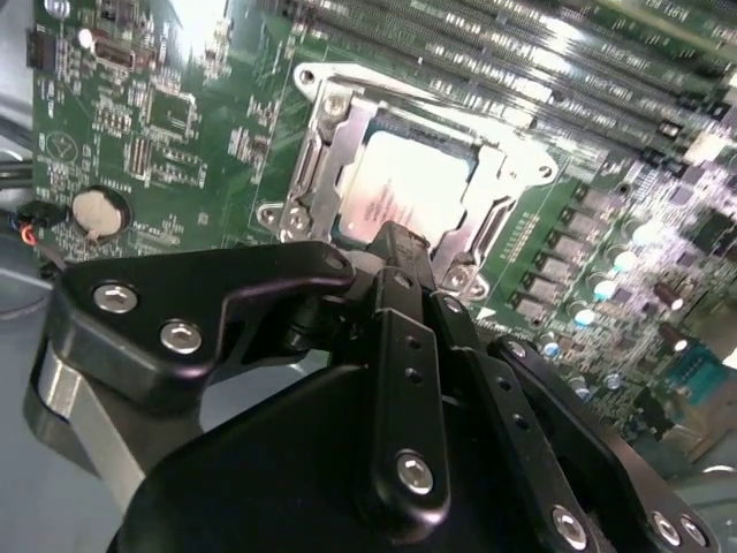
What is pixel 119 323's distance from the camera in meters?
0.067

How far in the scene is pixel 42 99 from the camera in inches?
6.79

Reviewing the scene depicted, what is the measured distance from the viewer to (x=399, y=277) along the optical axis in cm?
12.5

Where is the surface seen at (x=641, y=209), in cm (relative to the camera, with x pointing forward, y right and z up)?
(18.0, 11.0, 2.6)

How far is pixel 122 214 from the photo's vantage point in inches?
7.38

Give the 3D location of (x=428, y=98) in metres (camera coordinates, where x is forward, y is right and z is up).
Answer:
(0.163, 0.022, 0.063)

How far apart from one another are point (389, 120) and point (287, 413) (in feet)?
0.400

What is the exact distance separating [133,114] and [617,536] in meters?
0.196

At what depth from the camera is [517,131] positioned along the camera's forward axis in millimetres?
167

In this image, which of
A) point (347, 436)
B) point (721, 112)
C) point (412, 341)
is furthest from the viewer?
point (721, 112)

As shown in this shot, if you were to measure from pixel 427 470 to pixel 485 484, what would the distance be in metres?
0.017

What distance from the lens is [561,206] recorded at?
181 mm

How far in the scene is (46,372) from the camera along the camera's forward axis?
71 millimetres

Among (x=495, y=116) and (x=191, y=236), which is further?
(x=191, y=236)

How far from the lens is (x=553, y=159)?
0.172 metres

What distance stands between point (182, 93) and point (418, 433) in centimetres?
15.5

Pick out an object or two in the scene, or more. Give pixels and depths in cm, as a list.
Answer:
- cpu [403,191]: 17.4 cm

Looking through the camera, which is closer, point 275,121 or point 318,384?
point 318,384
